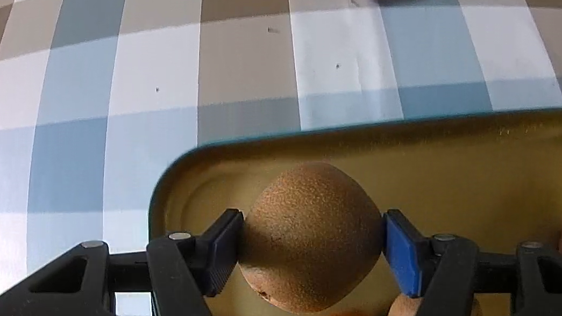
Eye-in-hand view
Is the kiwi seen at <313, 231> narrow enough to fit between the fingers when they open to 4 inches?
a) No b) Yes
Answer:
b)
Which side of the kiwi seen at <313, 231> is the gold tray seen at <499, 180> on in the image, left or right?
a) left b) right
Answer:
b)
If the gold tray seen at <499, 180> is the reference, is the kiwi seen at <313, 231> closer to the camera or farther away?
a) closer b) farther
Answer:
a)
